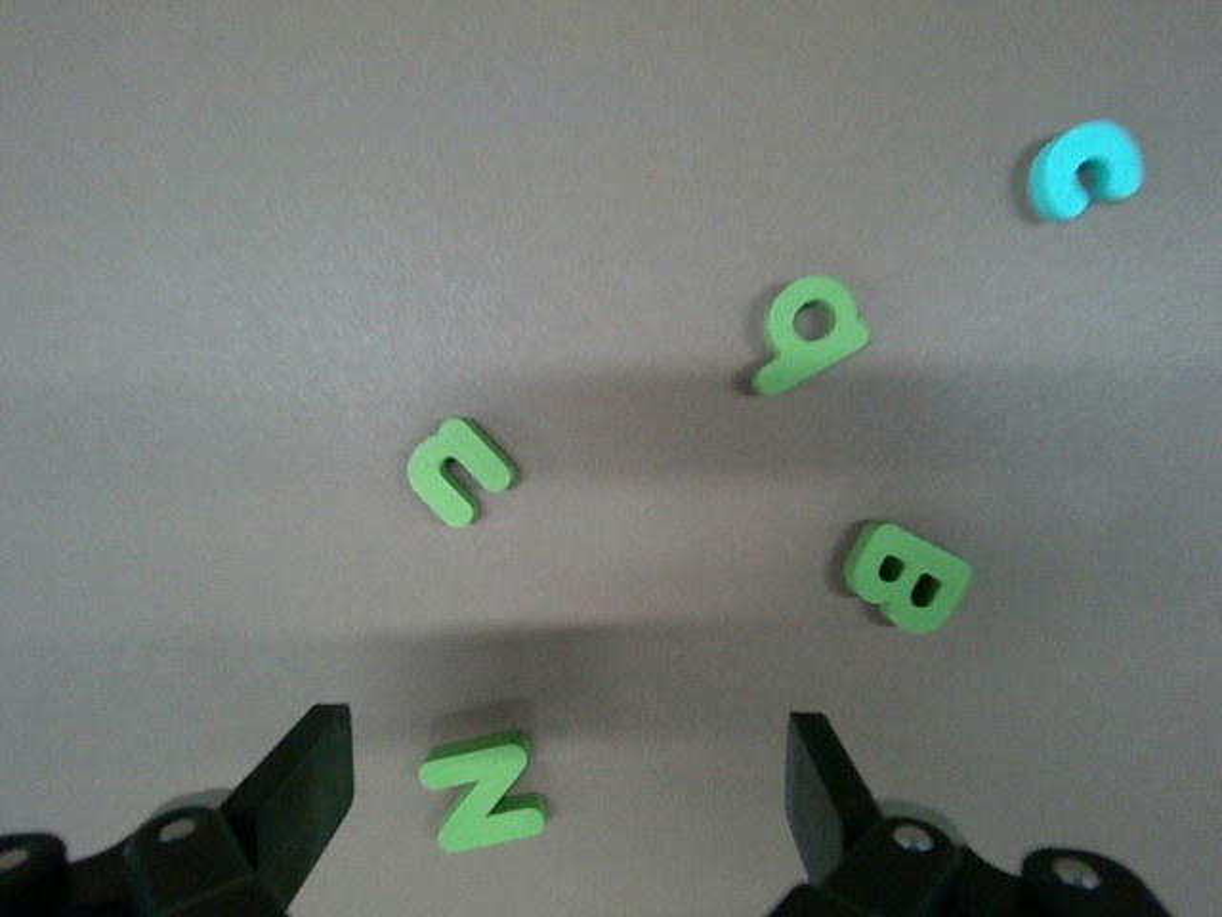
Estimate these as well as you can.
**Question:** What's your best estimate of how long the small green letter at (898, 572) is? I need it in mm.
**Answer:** 34 millimeters

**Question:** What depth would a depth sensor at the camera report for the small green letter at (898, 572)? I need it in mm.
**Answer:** 210 millimeters

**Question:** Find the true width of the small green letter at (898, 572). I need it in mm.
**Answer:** 23 millimeters

